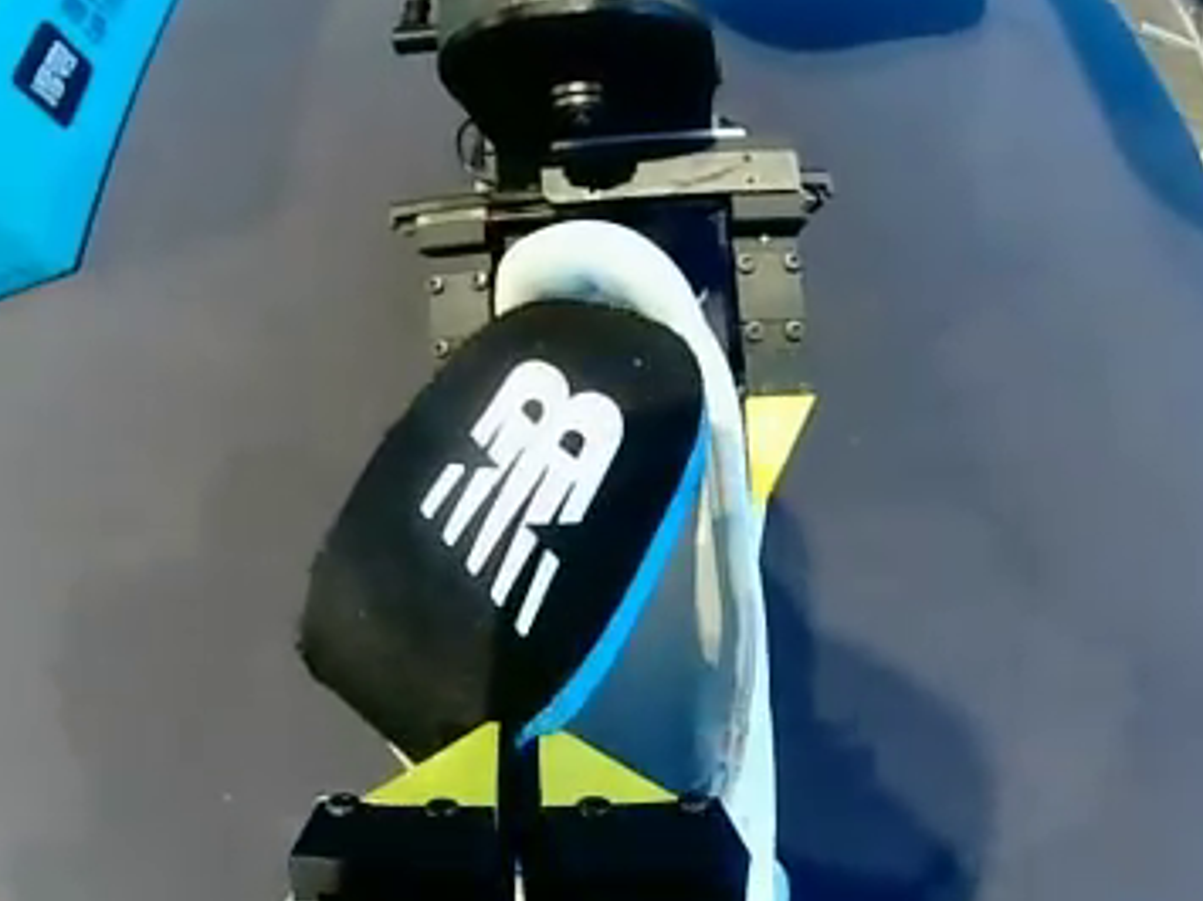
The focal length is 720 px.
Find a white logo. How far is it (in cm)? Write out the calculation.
Location: (547, 435)
Edges: (471, 574), (566, 384)
Apparent size = sqrt((566 - 471)^2 + (574 - 384)^2) = 212 px
True size: about 3.6 cm
Depth = focal length * true size / apparent size = 720 * 3.6 / 212 = 12.2 cm
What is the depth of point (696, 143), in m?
0.19
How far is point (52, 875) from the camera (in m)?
0.26
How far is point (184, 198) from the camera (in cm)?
34.7
